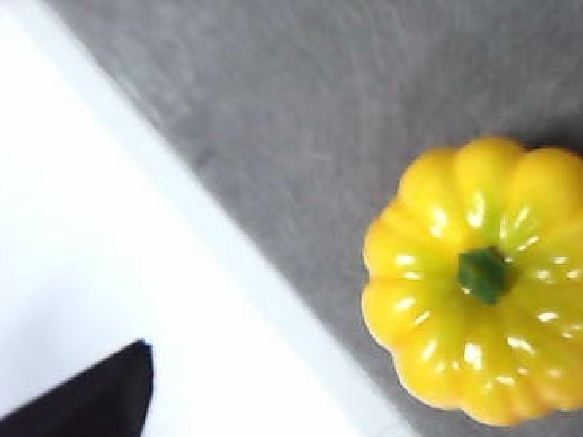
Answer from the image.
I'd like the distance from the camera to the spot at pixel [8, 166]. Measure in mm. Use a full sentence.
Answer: The distance from the camera to the spot at pixel [8, 166] is 335 millimeters.
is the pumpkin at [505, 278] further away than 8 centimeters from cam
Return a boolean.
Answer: true
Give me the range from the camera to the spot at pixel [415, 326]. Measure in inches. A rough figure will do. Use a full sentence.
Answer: In this image, the depth of the spot at pixel [415, 326] is roughly 7 inches.
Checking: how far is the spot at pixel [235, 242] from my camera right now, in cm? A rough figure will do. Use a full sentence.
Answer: The range from the camera to the spot at pixel [235, 242] is 28 centimeters.
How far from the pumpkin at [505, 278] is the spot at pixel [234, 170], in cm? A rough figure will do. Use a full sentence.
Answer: The real-world distance between the spot at pixel [234, 170] and the pumpkin at [505, 278] is approximately 13 centimeters.
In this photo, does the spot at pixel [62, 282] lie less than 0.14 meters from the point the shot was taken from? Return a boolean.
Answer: false
